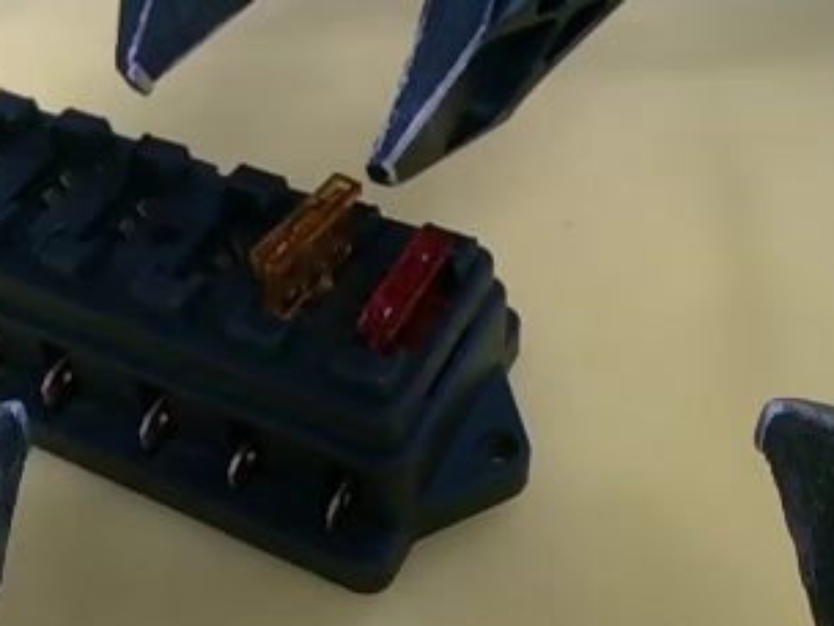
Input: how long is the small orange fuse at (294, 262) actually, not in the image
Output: I'd say 1.7 centimetres.
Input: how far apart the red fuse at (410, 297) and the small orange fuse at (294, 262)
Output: Straight line: 1.6 centimetres.
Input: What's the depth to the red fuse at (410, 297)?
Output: About 13.7 centimetres.
